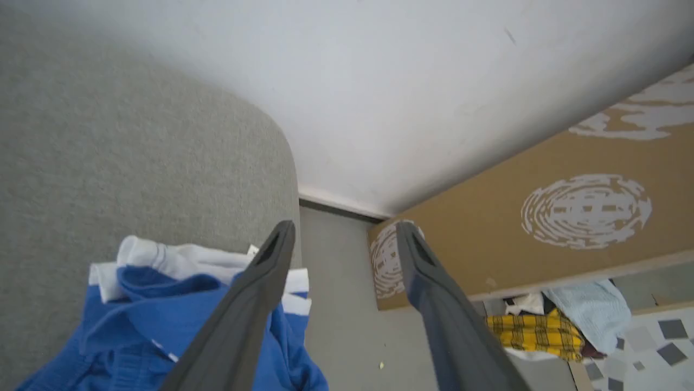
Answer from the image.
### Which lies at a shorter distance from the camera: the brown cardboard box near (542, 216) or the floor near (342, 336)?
That would be the brown cardboard box.

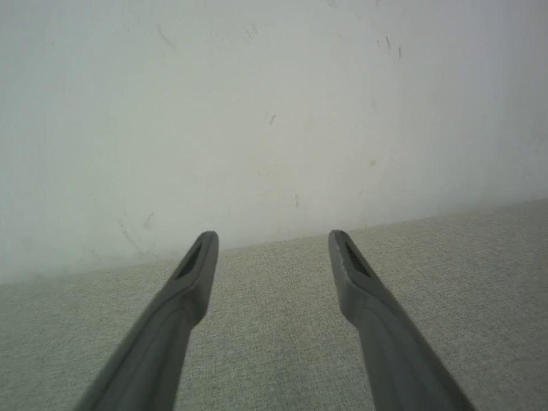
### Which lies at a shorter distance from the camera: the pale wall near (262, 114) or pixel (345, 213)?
That would be the pale wall near (262, 114).

